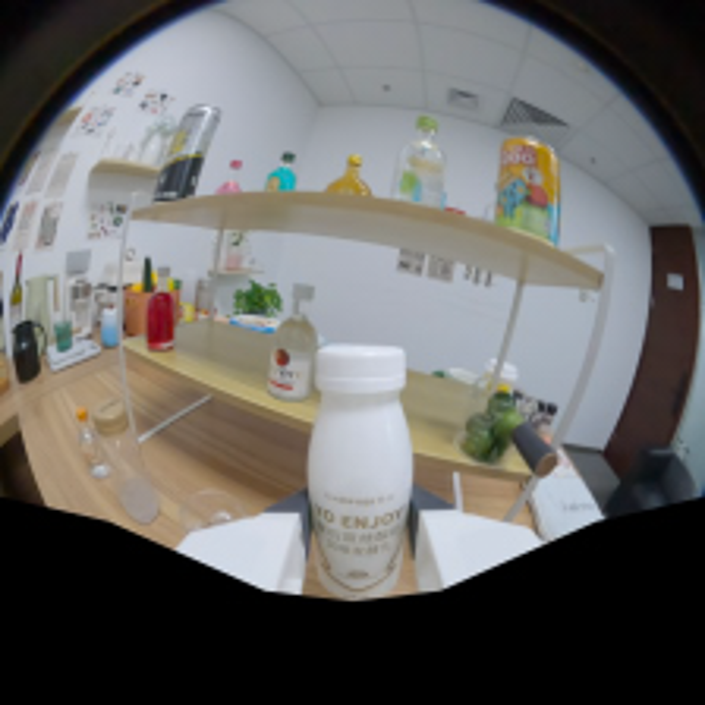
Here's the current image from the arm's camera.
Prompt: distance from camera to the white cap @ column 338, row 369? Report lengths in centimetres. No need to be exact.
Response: 10

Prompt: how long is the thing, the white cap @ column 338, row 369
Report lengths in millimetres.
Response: 33

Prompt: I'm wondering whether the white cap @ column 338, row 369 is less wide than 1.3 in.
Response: Yes

